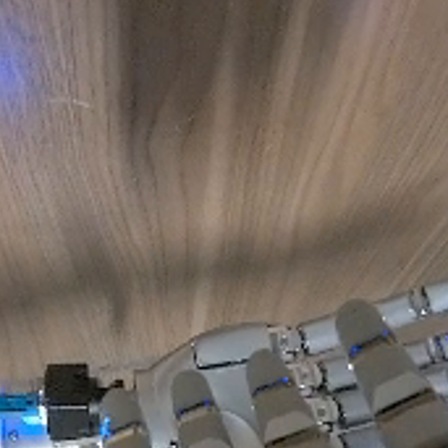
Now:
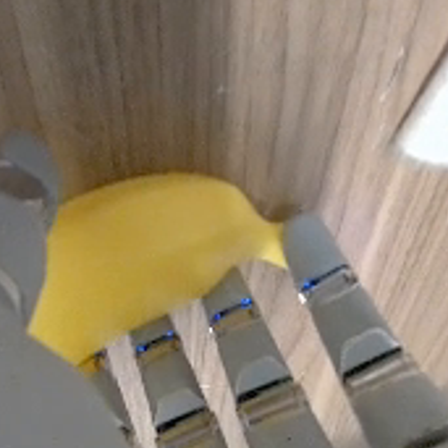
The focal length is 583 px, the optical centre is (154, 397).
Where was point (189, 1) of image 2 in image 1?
out of view
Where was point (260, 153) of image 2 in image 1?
out of view
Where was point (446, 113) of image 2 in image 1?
out of view
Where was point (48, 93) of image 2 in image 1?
out of view
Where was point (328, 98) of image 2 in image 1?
out of view
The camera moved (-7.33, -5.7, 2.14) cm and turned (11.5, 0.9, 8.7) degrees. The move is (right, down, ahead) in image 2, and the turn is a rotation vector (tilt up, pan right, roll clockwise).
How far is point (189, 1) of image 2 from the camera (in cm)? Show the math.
In image 1: out of view, so can't triangulate
Depth ≈ 12.3 cm
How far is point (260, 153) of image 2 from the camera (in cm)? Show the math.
In image 1: out of view, so can't triangulate
Depth ≈ 16.2 cm
